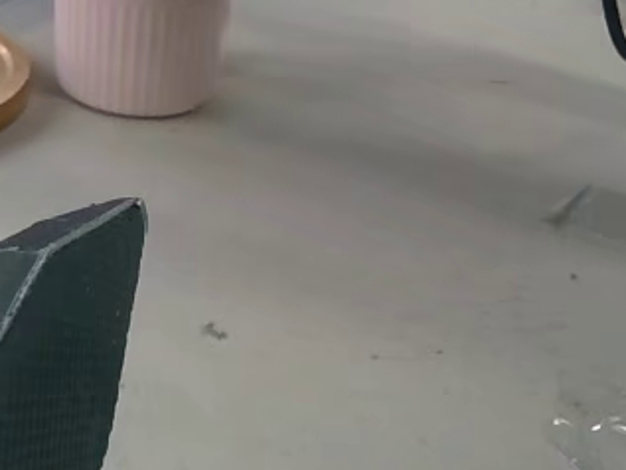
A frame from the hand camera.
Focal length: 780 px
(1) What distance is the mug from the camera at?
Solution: I'd estimate 12.3 inches.
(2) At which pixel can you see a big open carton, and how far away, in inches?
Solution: The camera can't see the big open carton from here.
